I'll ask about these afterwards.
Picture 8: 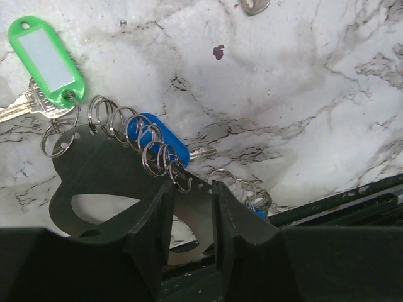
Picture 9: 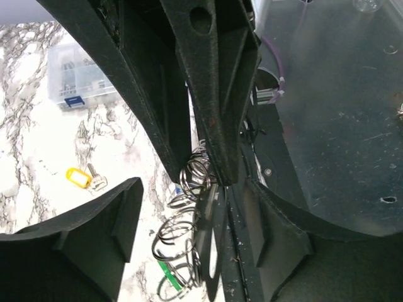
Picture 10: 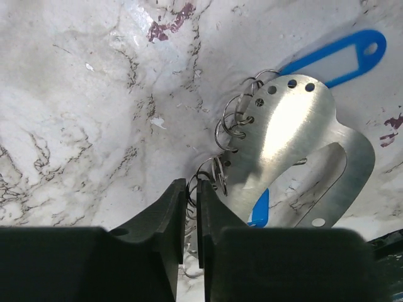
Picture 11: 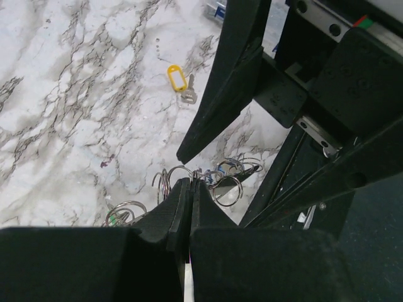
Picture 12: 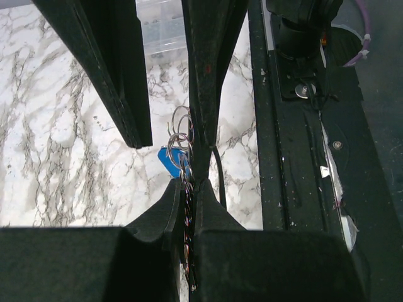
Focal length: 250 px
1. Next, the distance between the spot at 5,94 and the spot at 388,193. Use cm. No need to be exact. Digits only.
68
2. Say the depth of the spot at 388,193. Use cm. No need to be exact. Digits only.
30
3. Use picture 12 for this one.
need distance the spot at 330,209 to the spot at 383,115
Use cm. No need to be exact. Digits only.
16
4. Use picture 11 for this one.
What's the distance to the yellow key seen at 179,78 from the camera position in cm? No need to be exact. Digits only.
40
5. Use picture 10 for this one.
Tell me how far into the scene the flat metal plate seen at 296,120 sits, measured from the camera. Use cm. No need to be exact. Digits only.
13
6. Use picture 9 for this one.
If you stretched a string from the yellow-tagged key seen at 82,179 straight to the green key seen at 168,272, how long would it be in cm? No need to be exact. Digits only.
20
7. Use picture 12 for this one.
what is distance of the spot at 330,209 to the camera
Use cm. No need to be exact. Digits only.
30
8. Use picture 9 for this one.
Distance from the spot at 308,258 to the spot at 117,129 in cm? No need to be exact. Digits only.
44
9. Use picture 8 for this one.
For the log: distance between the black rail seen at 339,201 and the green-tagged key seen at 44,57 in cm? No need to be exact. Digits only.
27
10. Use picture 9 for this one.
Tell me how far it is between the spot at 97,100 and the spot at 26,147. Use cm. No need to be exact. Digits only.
15
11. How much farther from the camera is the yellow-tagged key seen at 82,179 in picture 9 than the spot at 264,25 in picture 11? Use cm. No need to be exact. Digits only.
27
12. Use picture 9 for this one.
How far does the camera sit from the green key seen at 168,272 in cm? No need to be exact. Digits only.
34
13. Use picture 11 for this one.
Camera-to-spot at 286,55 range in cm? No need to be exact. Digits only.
15
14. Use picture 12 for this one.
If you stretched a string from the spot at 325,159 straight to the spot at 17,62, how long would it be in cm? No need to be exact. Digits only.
64
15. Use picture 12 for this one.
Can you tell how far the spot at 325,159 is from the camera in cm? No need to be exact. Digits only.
33
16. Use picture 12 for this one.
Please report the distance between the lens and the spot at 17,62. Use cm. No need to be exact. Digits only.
54
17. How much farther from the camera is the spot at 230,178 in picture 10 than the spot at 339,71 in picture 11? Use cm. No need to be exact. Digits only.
4
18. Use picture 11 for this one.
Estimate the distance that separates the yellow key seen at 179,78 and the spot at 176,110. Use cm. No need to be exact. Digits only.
6
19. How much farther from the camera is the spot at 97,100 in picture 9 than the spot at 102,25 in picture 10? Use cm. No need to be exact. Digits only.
35
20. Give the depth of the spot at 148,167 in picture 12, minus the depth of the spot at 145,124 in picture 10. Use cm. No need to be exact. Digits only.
23
